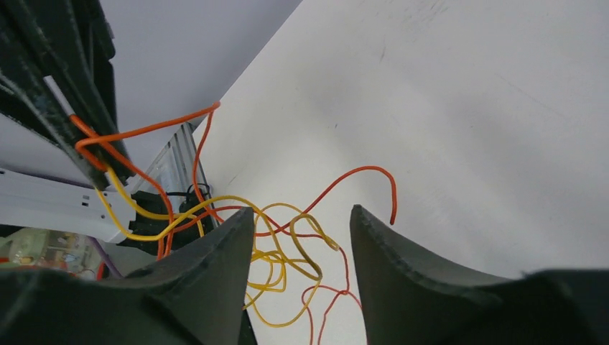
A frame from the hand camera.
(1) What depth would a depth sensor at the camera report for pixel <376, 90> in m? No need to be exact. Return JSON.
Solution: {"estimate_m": 0.43}
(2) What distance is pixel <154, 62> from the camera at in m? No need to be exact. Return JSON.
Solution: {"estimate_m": 0.63}
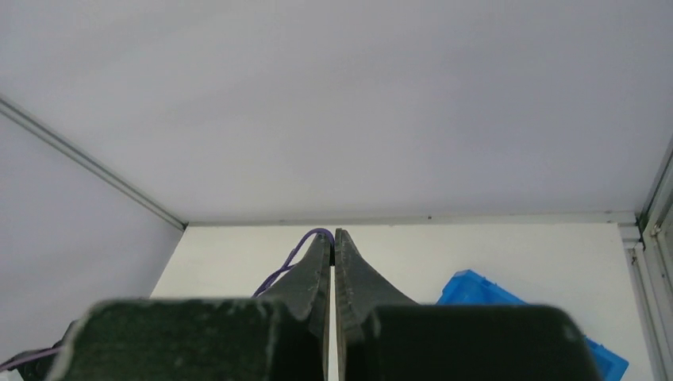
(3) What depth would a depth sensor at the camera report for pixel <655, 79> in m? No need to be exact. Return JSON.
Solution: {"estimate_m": 0.39}
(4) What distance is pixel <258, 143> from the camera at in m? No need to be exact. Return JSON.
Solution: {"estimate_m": 0.67}
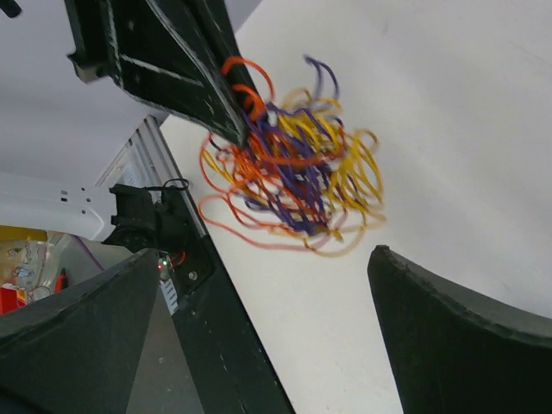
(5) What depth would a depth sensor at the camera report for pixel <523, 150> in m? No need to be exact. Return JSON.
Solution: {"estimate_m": 0.37}
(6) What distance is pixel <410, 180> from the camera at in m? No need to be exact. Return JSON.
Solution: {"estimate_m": 0.43}
